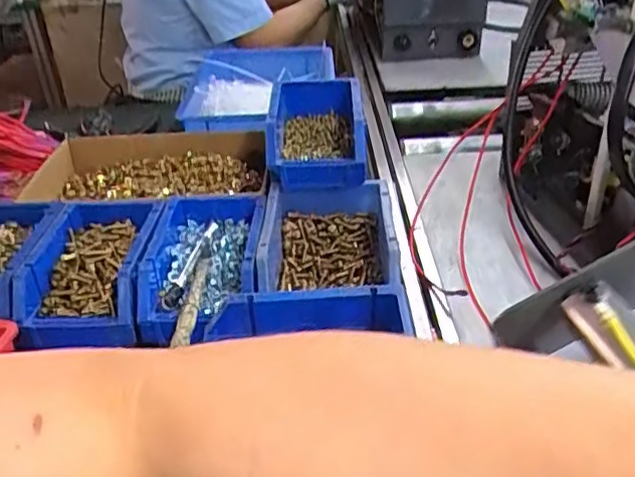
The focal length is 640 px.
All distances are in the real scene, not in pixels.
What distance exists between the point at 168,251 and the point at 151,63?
0.83m

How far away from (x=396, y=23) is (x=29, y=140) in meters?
0.71

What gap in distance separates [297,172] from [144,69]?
2.651 ft

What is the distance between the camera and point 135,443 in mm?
168

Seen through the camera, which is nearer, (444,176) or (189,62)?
(444,176)

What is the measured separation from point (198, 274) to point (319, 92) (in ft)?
0.94

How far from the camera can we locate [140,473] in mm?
170

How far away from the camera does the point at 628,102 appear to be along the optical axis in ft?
1.82

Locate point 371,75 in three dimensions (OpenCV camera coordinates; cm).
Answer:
(10.5, -31.7, 124.3)

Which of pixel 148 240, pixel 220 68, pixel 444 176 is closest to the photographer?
pixel 148 240

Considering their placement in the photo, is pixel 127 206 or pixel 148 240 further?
pixel 127 206

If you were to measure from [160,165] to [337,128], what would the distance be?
22.1 cm

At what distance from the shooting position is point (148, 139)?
76.9 cm

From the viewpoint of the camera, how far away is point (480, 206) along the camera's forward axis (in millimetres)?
821

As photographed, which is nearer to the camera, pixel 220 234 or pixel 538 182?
pixel 220 234

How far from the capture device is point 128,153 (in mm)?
798

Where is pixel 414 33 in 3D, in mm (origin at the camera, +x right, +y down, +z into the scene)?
(195, -411, 1279)

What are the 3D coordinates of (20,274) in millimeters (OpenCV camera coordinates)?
(-252, 30, 541)

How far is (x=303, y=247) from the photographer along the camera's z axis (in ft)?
2.10

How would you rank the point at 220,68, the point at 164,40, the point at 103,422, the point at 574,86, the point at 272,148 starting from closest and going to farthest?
the point at 103,422 < the point at 272,148 < the point at 574,86 < the point at 220,68 < the point at 164,40

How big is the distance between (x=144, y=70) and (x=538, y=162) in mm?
853

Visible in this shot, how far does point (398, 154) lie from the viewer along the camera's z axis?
977 millimetres

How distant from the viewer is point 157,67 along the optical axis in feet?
4.31
